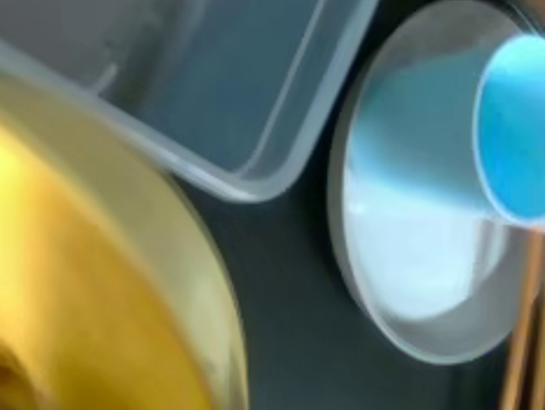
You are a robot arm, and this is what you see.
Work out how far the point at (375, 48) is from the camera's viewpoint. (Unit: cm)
37.2
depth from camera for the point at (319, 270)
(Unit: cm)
36.6
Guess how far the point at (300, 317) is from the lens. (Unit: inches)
14.1
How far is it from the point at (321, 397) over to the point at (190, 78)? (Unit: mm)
174
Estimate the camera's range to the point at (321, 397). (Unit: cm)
37.1
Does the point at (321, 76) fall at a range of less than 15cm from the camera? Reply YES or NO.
NO
